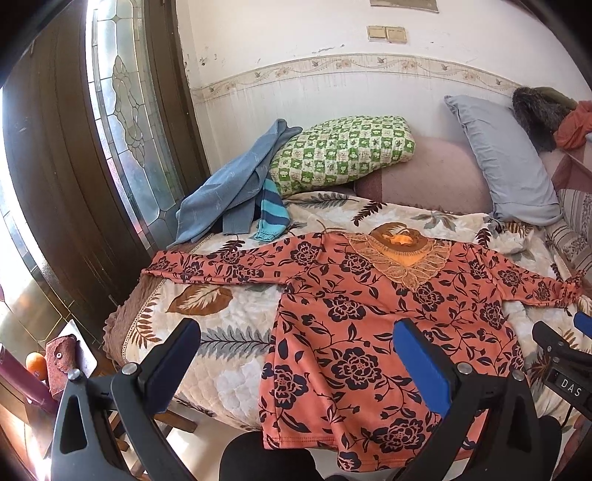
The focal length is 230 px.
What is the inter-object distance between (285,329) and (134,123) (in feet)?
3.427

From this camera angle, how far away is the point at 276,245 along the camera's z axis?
22.28 inches

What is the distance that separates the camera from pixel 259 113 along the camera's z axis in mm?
999

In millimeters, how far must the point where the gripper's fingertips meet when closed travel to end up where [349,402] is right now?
229

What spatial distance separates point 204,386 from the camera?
31.3cm

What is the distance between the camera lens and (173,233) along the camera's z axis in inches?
41.18

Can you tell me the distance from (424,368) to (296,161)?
71.7 centimetres

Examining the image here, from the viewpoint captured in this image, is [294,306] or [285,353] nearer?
[285,353]

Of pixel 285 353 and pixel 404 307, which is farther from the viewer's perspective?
pixel 404 307

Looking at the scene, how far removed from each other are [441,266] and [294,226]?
1.344ft

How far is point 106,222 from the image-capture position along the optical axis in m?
0.657

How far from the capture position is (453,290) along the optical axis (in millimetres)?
389

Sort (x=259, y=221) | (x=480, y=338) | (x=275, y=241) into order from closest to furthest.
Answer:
(x=480, y=338), (x=275, y=241), (x=259, y=221)

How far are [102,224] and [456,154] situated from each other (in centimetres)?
137.6

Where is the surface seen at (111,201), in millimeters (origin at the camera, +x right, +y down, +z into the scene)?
(-734, -212, 668)

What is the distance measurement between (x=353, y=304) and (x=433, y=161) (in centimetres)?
62.9

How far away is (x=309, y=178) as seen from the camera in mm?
701

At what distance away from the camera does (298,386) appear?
0.293 m

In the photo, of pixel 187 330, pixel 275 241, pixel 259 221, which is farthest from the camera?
pixel 259 221

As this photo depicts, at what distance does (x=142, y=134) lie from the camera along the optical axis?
0.749m

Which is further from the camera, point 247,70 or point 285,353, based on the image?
point 247,70

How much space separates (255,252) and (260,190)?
0.742 ft

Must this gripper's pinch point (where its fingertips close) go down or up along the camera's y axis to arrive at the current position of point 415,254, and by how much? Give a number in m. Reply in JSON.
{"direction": "up", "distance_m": 0.035}

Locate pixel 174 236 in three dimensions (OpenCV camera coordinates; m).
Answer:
(-0.627, -0.091, 1.057)

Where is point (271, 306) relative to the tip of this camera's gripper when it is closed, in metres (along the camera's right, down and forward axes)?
(-0.044, 0.063, 0.290)

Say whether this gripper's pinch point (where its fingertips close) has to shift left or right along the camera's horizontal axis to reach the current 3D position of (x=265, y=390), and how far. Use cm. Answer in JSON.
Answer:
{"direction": "left", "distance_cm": 4.4}

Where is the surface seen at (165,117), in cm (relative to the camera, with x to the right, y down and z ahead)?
(-64.3, -67.7, 83.7)
